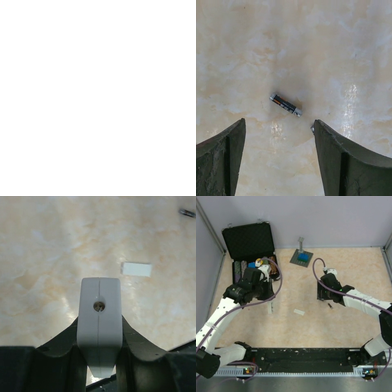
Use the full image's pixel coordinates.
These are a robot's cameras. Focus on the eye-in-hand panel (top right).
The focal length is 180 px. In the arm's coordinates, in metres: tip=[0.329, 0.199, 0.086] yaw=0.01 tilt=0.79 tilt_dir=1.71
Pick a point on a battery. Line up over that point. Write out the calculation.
Battery: pixel (285, 105)
Where the gripper would land: (287, 111)
Gap right in the picture ≈ -0.001 m
Gap up in the picture ≈ 0.008 m
Picture right, in the arm's axes = (cos(yaw), sin(yaw)) = (cos(0.01), sin(0.01)) = (1.000, 0.010)
Picture up, in the arm's axes = (-sin(yaw), cos(yaw)) = (-0.010, 1.000)
Move = gap right × picture right + gap up × picture up = -0.001 × (1.000, 0.010) + 0.008 × (-0.010, 1.000) = (-0.001, 0.008) m
Target = tip + move = (0.329, 0.199) + (-0.001, 0.008) = (0.328, 0.207) m
Length of the move = √((-0.001)² + 0.008²) = 0.008 m
Lined up already (within 0.02 m)? 0.008 < 0.02, so yes
